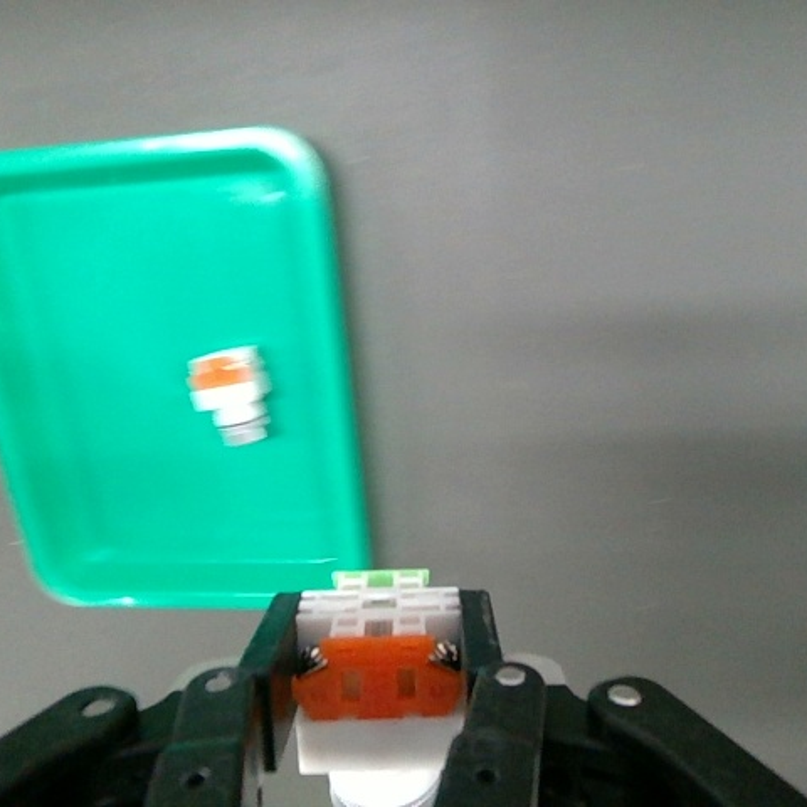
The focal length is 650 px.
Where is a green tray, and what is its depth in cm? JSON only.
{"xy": [106, 264], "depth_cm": 44.4}
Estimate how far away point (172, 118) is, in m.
0.409
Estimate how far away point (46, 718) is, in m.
0.106
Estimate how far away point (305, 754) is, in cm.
14.0
